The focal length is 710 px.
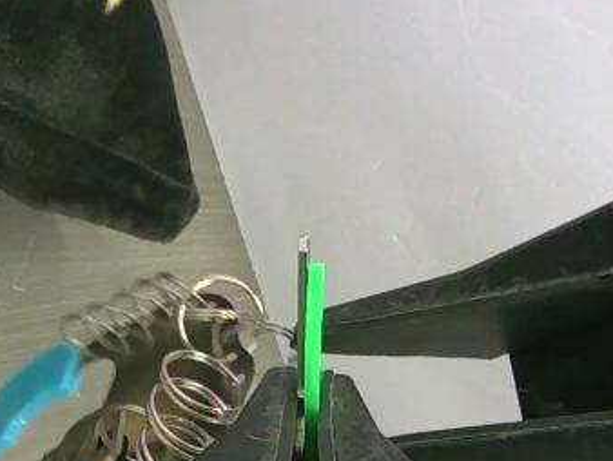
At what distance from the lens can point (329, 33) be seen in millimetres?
745

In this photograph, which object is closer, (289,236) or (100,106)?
(100,106)

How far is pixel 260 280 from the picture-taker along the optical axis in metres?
0.776

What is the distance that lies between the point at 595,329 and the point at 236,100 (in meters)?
0.656

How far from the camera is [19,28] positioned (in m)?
0.324

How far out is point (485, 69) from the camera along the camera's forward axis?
66.9cm

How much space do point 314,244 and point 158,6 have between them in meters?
0.295

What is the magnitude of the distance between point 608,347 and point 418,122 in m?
0.538

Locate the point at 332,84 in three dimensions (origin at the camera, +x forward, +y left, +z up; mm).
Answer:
(742, -27, 147)

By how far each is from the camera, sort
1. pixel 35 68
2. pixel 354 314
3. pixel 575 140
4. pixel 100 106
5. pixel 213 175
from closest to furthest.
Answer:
pixel 354 314
pixel 35 68
pixel 100 106
pixel 575 140
pixel 213 175

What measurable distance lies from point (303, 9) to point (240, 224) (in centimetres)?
23.3

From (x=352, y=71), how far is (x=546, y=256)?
1.950 ft

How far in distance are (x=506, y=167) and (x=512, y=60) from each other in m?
0.096

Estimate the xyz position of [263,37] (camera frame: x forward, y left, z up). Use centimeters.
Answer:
(78.1, 4.5, 20.3)

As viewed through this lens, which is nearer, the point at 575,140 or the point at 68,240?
the point at 68,240

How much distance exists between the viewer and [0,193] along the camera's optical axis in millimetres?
490

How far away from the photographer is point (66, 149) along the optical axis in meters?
0.368

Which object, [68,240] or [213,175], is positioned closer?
[68,240]

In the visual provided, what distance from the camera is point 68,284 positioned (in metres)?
0.508

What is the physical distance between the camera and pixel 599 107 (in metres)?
0.622

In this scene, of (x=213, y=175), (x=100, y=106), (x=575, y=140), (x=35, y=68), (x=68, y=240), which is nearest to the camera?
(x=35, y=68)

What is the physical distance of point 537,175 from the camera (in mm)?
646

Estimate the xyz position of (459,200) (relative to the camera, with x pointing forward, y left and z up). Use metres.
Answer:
(0.679, -0.145, 0.027)
